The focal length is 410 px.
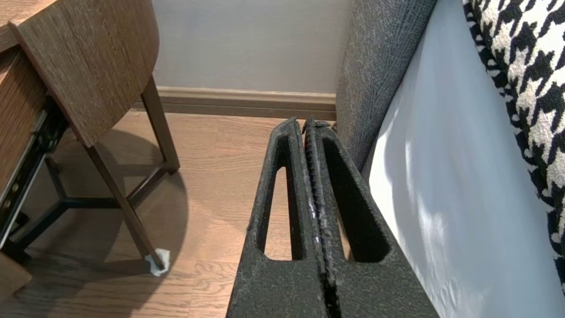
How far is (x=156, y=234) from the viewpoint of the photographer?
2.567ft

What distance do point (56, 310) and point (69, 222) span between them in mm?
173

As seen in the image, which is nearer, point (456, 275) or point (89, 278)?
point (456, 275)

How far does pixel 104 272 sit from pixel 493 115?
2.331 feet

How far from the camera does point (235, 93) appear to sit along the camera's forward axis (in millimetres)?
898

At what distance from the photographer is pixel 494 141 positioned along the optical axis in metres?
0.247

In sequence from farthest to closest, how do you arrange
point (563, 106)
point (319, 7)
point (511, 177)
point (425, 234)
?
point (319, 7), point (425, 234), point (511, 177), point (563, 106)

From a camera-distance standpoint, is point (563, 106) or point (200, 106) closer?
point (563, 106)

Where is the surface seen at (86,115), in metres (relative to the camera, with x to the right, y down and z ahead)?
(-0.181, -0.040, 0.359)

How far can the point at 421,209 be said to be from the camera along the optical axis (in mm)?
345

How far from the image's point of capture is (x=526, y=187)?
0.717ft

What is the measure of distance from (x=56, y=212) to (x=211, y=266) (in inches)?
12.27

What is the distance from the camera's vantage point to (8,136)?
12.15 inches

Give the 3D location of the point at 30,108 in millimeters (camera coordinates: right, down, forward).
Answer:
(-206, -41, 313)

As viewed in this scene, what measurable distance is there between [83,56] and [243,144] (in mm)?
597

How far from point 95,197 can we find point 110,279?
0.176 metres

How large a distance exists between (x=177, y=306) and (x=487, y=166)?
60.2 cm

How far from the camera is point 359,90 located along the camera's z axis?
55.2cm

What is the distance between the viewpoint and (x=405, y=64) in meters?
0.421

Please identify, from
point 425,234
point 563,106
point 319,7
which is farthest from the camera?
point 319,7

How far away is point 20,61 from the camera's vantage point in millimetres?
291

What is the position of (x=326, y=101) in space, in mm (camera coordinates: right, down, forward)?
(96, -128, 892)

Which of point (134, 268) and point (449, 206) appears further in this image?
point (134, 268)
